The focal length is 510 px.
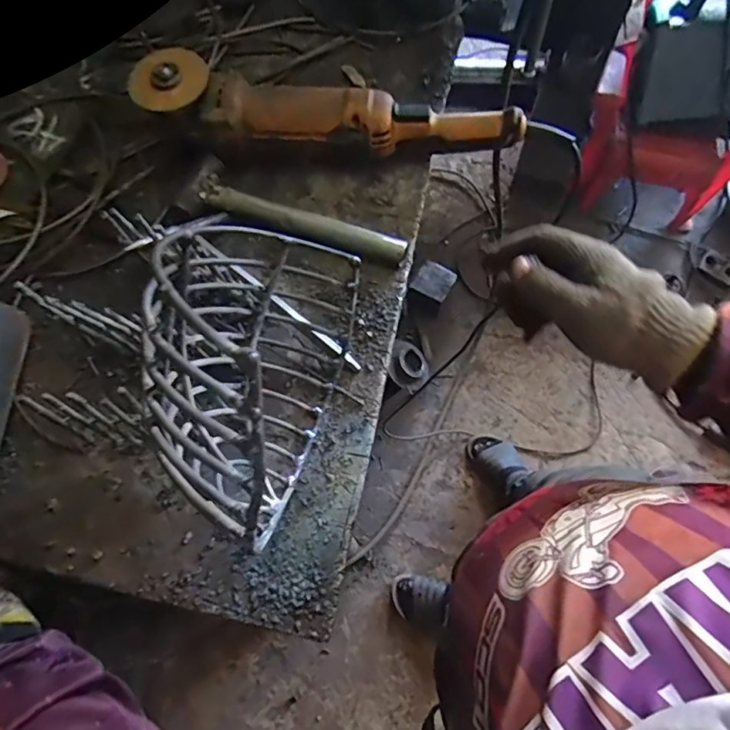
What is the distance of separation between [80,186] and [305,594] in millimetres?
475

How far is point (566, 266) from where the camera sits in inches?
14.38

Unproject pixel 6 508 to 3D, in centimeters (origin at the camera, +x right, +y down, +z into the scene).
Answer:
(-30.0, 12.0, 42.6)

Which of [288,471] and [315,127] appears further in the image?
[315,127]

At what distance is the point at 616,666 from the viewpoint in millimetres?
239

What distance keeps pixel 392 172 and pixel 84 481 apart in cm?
41.8

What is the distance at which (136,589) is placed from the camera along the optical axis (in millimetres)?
405

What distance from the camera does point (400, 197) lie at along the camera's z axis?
526 millimetres

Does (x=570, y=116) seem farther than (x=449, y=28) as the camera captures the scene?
Yes

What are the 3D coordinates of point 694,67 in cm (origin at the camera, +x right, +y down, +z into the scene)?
(77.0, -69.5, 118.8)

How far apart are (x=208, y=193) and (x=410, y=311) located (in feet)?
3.007

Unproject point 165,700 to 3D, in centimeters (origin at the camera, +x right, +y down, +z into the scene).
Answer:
(-45.6, 76.8, 116.3)

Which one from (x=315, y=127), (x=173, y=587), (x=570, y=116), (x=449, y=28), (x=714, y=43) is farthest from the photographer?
(x=570, y=116)

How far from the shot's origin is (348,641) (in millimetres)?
1186

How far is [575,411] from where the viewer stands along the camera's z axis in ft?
4.356

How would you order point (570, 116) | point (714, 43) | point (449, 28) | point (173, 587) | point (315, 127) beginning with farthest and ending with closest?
point (570, 116), point (714, 43), point (449, 28), point (315, 127), point (173, 587)

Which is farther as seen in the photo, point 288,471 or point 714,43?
point 714,43

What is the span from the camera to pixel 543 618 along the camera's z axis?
0.272 m

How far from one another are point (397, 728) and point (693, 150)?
1581 millimetres

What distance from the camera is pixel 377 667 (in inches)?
46.17

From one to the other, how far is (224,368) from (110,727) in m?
0.238

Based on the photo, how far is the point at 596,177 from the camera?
1466 millimetres

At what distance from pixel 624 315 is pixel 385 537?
3.380 feet
